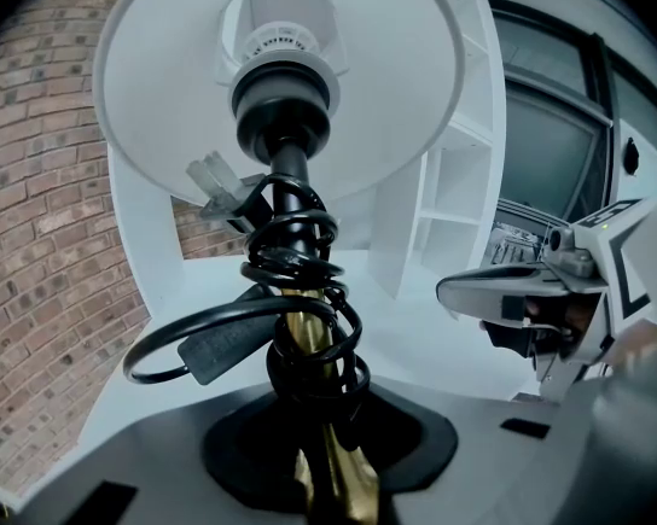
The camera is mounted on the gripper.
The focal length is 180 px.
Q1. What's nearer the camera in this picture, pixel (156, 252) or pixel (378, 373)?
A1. Pixel (378, 373).

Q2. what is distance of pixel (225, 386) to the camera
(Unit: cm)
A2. 24.6 centimeters.

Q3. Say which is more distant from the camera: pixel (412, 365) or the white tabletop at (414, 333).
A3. The white tabletop at (414, 333).

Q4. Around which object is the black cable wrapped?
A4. The stem of the lamp.

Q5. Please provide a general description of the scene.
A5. A lamp with a white shade, a dark base and a black cable wound around its stem stands in the centre of the view. Behind it are a brick wall on the left, white shelving, and a dark-framed window on the right. A white and grey mechanical device is also visible at the right-hand side.

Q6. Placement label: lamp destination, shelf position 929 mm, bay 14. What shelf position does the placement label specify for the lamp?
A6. The label specifies a shelf position of 929 mm.

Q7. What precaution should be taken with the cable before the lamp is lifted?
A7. Secure the loose loop and the plug so that they do not snag or swing during the lift.

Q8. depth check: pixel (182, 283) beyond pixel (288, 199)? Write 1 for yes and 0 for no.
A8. 1

